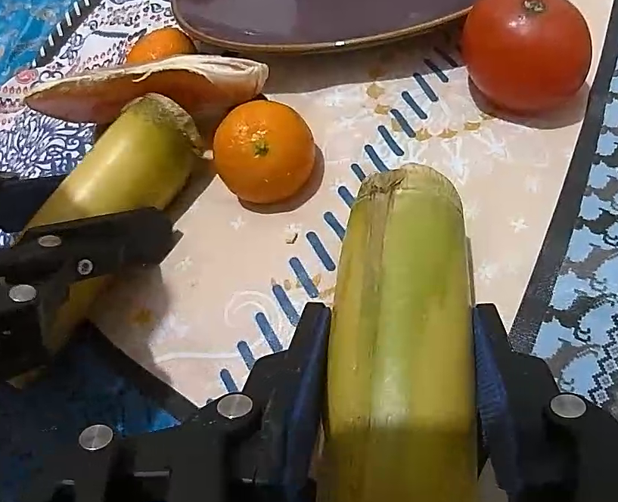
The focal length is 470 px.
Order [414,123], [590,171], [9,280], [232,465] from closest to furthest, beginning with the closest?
[232,465]
[9,280]
[590,171]
[414,123]

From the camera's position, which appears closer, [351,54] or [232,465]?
[232,465]

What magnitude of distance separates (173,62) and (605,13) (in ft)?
0.609

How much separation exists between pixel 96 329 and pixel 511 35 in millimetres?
173

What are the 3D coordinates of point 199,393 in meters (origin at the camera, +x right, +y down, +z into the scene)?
(-0.033, 0.042, 0.132)

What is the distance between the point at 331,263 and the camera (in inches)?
5.60

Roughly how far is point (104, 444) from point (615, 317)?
0.421 ft

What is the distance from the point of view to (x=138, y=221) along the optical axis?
0.146 m

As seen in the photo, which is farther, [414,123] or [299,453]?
[414,123]

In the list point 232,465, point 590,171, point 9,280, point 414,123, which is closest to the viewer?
point 232,465

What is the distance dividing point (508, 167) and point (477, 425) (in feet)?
0.298

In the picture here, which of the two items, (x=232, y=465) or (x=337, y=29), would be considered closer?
(x=232, y=465)

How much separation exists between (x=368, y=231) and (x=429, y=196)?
0.018m

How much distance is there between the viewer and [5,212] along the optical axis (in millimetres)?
146

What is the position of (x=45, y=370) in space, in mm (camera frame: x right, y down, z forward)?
(-97, 45, 148)

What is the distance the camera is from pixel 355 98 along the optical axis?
0.172 meters

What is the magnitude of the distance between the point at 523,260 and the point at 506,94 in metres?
0.060

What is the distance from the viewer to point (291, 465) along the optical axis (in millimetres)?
73

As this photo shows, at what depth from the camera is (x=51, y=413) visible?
0.140 metres

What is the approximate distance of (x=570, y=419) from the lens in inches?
2.62

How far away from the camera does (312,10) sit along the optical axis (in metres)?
0.205

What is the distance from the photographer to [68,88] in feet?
0.508

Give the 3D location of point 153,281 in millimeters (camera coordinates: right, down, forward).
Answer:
(-54, 11, 157)
